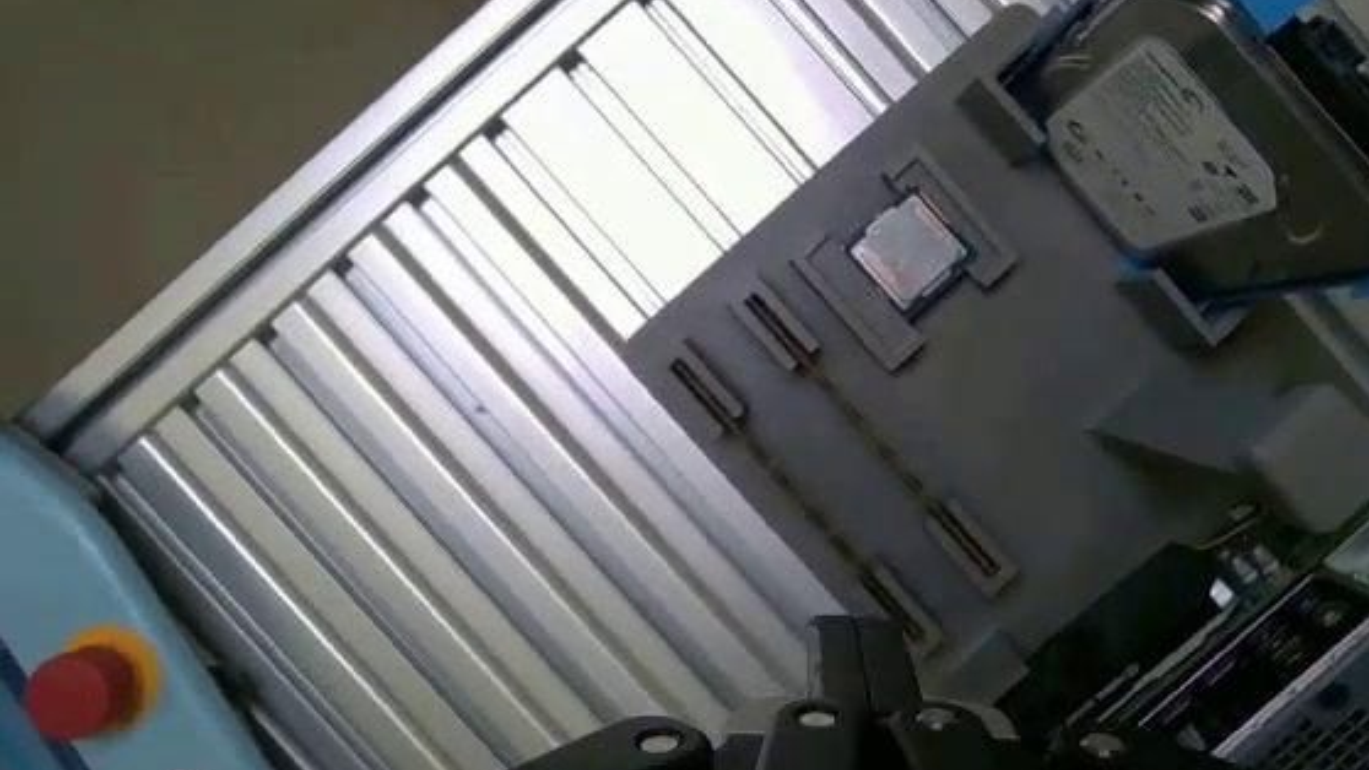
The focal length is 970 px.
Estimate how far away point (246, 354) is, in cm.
37.5
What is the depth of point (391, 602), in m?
0.376
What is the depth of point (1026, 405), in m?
0.371
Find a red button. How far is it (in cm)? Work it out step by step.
Location: (79, 695)
Opposite edges: (69, 651), (94, 735)
Size in pixels = √((94 - 69)² + (735 - 651)²) = 88 px
Actual size ≈ 2.9 cm
Depth = focal length × actual size / size in pixels = 970 × 2.9 / 88 = 32.0 cm
